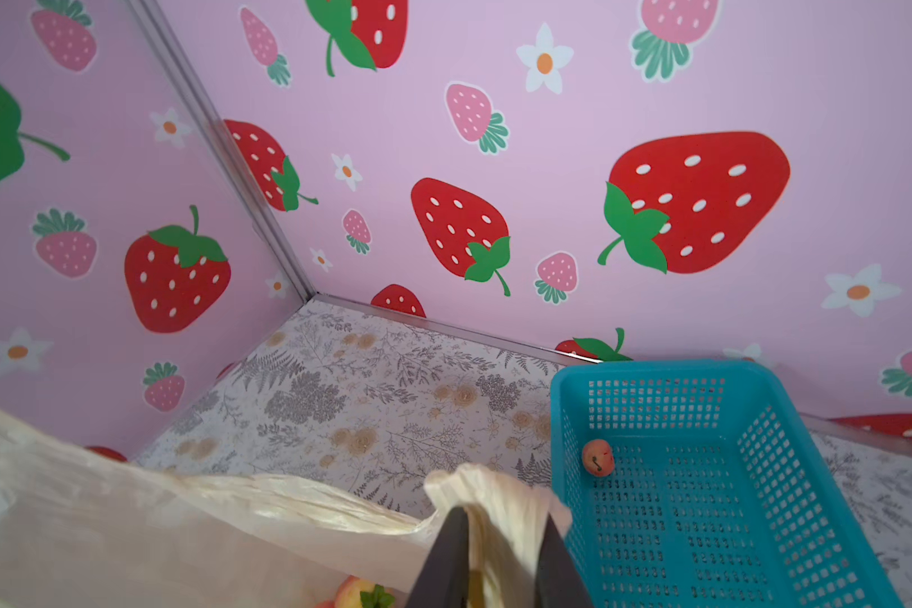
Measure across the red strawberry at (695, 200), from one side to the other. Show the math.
Physical size: about 15.7 cm
Opposite edges: (687, 273), (703, 134)
Size in pixels = sqrt((703 - 687)^2 + (273 - 134)^2) = 140 px
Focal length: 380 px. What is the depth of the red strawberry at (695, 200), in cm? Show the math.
Depth = focal length * physical size / size in pixels = 380 * 15.7 / 140 = 42.6 cm
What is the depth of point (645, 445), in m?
0.51
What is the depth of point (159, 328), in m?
0.70
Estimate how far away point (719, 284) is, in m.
0.48
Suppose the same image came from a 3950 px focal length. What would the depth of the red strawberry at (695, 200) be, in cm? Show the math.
Depth = focal length * physical size / size in pixels = 3950 * 15.7 / 140 = 443.0 cm
